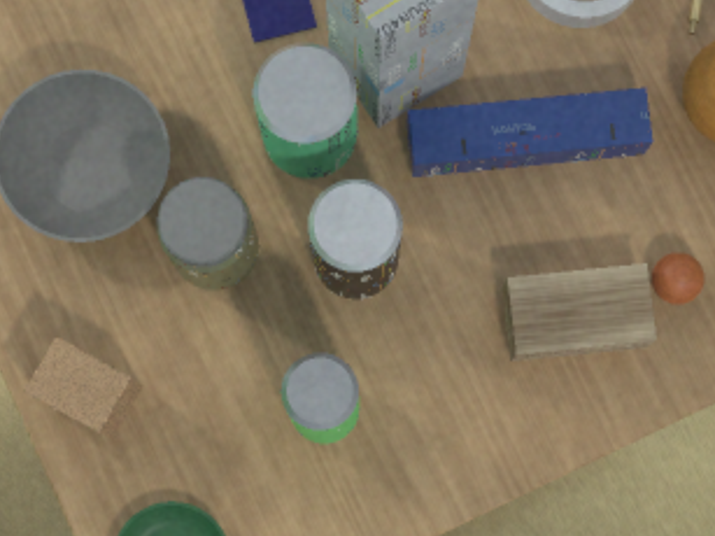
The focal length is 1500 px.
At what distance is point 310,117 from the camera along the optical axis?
42.25 inches

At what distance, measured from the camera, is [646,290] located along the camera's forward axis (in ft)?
3.67

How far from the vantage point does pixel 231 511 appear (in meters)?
1.13

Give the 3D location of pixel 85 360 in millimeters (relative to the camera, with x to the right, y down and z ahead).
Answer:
(-198, 67, 1089)

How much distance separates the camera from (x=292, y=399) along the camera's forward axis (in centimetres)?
101.1

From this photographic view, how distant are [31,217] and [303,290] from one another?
0.698 feet

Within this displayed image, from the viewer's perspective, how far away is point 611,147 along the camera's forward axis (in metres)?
1.15

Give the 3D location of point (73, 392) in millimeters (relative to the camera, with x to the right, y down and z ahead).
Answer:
(-206, 90, 1084)

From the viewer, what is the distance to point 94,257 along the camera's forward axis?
1.17m

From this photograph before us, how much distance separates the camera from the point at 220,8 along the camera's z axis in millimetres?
1204

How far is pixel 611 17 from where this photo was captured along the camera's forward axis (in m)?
1.19

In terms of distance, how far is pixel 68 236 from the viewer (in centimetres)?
113.1

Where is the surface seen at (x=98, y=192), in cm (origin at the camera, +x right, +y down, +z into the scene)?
(-20.0, -5.8, 117.2)
